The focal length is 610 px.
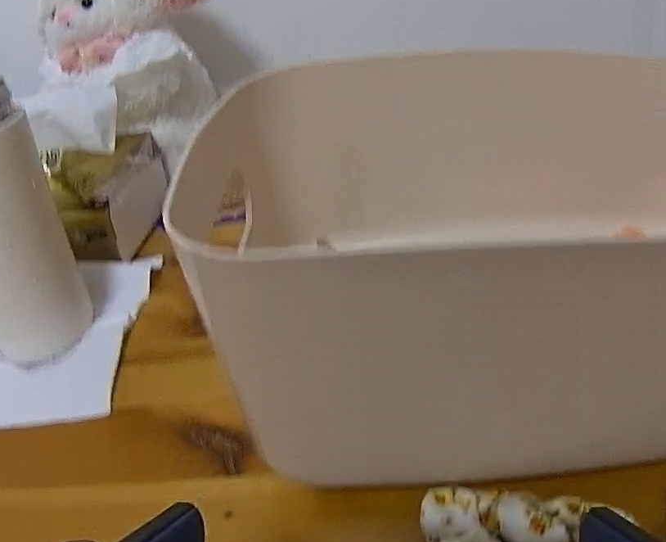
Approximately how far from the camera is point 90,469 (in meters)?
0.25

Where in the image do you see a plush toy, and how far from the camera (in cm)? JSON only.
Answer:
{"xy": [117, 44], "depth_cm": 43.4}

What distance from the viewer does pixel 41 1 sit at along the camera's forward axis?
1.371ft

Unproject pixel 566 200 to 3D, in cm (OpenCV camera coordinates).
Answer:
(14.1, -4.6, 35.3)

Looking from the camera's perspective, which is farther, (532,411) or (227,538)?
(227,538)

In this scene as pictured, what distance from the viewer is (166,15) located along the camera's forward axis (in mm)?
455

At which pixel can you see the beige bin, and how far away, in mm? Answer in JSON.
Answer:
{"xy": [550, 337], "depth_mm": 164}

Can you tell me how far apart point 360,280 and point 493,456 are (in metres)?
0.09

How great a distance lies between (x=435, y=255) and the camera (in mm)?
149

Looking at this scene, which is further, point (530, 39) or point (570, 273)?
point (530, 39)

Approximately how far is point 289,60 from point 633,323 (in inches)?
18.72

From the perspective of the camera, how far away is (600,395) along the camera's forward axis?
0.18m

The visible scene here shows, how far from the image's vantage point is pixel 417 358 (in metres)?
0.17

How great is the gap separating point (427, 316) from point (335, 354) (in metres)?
0.03

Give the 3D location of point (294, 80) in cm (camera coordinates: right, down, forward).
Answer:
(-2.2, -10.2, 31.7)

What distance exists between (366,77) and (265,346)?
196 millimetres

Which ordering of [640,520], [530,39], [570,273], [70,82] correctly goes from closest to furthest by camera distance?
[570,273], [640,520], [70,82], [530,39]

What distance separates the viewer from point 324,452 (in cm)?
20.7

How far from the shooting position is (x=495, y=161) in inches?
13.53
